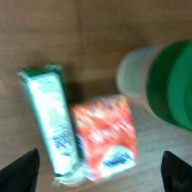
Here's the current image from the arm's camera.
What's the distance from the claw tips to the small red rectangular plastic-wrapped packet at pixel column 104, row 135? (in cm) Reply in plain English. The Euclidean distance from the gripper fingertips to the small red rectangular plastic-wrapped packet at pixel column 104, row 135 is 5.9 cm.
